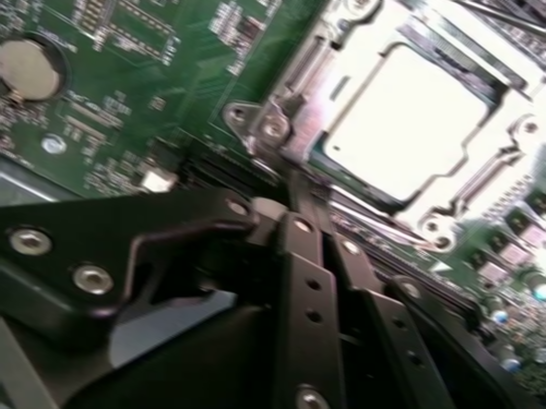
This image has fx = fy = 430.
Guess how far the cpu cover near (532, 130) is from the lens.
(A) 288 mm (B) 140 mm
(B)
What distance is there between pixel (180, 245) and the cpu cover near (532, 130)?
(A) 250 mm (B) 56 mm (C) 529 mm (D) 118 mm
(D)
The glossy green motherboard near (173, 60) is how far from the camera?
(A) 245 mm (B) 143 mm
(B)
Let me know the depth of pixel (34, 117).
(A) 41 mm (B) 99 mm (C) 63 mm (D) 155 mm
(D)
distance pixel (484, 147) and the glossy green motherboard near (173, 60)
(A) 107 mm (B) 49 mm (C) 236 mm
(A)
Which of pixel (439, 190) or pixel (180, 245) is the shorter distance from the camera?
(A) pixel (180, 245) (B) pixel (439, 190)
(A)
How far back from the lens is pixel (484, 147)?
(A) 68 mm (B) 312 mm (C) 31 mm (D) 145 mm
(D)
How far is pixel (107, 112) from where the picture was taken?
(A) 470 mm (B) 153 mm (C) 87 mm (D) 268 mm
(B)
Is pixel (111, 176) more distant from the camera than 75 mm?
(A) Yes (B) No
(A)
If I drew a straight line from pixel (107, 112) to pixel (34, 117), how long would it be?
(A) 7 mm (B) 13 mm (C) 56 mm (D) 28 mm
(D)
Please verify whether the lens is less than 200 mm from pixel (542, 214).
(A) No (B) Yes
(B)
